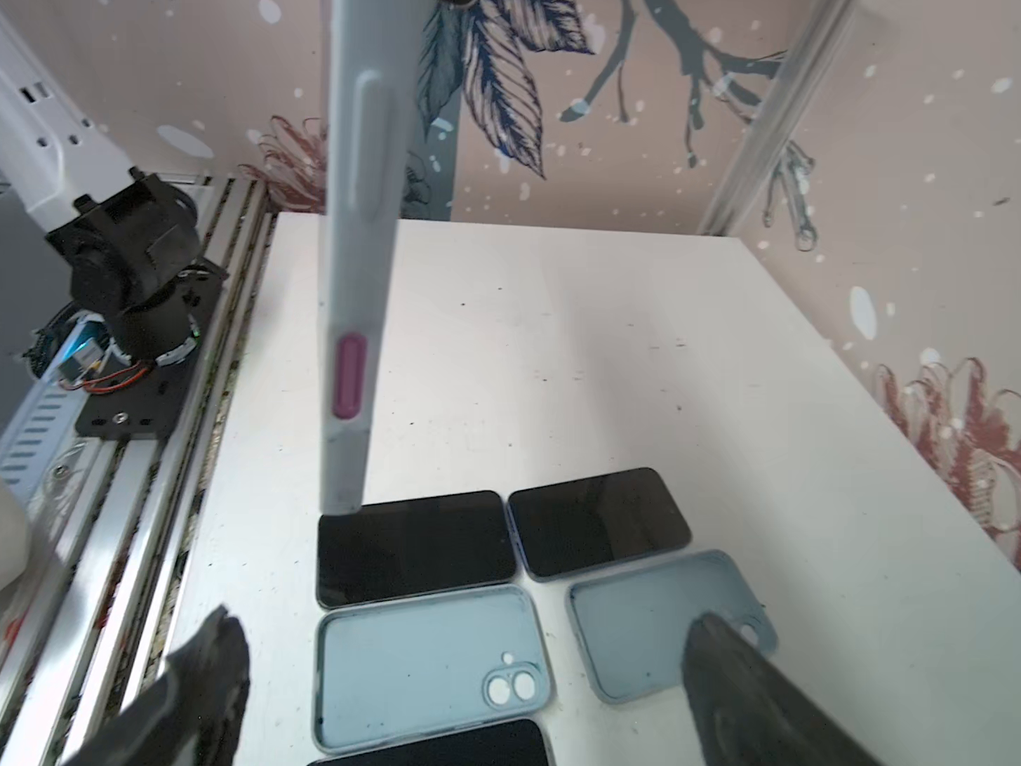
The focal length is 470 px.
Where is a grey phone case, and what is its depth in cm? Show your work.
Location: (415, 659)
Opposite edges: (315, 685), (542, 646)
Size in pixels = sqrt((542 - 315)^2 + (685 - 646)^2) = 230 px
Actual size: about 15.1 cm
Depth = focal length * actual size / size in pixels = 470 * 15.1 / 230 = 30.9 cm
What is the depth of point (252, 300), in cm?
52.1
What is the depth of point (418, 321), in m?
0.531
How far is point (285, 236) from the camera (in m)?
0.600
